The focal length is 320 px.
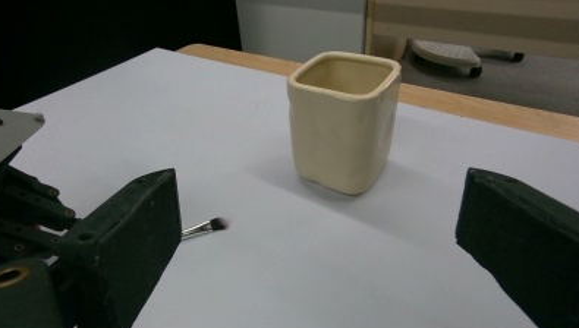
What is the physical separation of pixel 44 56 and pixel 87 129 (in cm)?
99.7

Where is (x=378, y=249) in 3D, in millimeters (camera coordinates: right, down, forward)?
(72, 70, 258)

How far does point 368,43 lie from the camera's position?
4.887 ft

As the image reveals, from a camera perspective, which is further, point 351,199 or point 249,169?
point 249,169

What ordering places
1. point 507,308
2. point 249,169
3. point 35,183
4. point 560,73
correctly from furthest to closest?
point 560,73 → point 249,169 → point 35,183 → point 507,308

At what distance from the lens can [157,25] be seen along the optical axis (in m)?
1.466

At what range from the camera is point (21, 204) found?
0.236 metres

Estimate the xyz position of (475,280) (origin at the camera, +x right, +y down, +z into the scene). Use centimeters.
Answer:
(13.6, 8.5, 23.1)

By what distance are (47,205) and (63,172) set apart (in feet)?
0.483

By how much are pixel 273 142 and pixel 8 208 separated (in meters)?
0.247

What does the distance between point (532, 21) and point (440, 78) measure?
61.4 centimetres

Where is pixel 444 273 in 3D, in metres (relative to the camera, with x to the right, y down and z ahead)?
(0.116, 0.082, 0.238)

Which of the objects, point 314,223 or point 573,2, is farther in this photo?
point 573,2

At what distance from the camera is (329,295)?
9.15 inches

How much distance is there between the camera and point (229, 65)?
578 millimetres

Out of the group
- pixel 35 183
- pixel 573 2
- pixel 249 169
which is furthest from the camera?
pixel 573 2

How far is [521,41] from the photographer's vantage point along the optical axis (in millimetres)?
1172

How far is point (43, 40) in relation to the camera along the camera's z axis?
1131 mm

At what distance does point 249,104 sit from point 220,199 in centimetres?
18.7

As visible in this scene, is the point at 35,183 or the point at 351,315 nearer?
the point at 351,315

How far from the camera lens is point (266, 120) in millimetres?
422

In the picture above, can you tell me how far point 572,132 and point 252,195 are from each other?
1.264 feet

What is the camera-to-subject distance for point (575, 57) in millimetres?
1111
